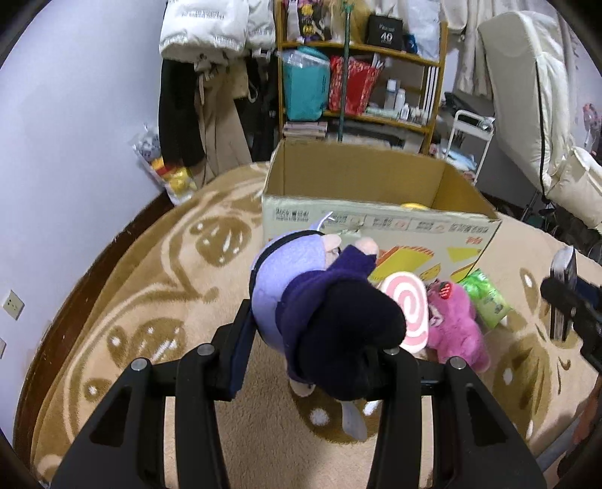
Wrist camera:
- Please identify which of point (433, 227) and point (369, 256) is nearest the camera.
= point (369, 256)
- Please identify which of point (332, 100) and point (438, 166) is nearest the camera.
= point (438, 166)
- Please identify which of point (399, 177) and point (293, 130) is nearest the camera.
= point (399, 177)
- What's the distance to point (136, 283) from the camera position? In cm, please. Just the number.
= 26.8
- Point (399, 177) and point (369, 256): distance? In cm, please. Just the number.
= 25.5
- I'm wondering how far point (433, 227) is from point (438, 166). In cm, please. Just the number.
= 16.0
